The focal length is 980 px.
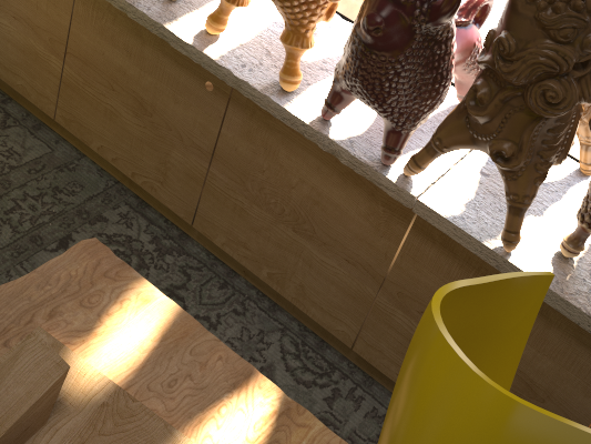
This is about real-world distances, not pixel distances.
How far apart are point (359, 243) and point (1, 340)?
0.72 m

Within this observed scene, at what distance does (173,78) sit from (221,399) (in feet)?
2.44

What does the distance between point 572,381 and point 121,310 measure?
813 millimetres

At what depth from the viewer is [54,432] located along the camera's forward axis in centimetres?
149

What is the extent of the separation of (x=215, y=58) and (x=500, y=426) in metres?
1.12

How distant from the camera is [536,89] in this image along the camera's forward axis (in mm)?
1530

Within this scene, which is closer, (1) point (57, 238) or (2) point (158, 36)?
(2) point (158, 36)

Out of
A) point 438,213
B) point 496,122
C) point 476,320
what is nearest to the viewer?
point 476,320

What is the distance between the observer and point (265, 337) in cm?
215

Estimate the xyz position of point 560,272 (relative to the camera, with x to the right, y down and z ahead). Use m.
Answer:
(0.46, 0.09, 1.75)

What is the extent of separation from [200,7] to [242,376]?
0.81 m

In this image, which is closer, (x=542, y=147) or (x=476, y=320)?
(x=476, y=320)

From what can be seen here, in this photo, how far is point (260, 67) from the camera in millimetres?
1953

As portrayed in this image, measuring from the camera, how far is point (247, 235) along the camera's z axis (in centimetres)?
215

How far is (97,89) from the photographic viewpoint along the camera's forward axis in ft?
7.31

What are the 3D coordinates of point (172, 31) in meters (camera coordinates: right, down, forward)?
(-0.25, -0.39, 1.96)

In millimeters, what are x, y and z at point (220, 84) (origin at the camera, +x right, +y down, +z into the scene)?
(-155, -281, 1997)

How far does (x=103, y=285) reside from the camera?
1.73 meters

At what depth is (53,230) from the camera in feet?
7.22

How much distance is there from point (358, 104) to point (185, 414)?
0.71 metres

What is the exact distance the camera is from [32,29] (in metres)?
2.27

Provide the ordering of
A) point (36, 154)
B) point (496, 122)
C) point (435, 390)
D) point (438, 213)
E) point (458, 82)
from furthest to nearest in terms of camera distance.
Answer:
1. point (36, 154)
2. point (458, 82)
3. point (438, 213)
4. point (496, 122)
5. point (435, 390)
